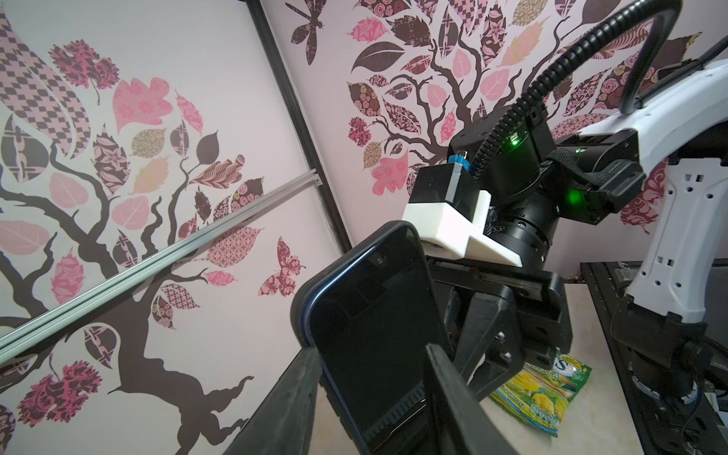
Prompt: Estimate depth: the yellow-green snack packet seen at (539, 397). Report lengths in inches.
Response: approx. 16.4 inches

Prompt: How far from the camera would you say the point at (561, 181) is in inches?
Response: approx. 8.7 inches

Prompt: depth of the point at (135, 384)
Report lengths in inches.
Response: approx. 19.2 inches

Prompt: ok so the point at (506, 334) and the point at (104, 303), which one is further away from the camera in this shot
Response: the point at (104, 303)

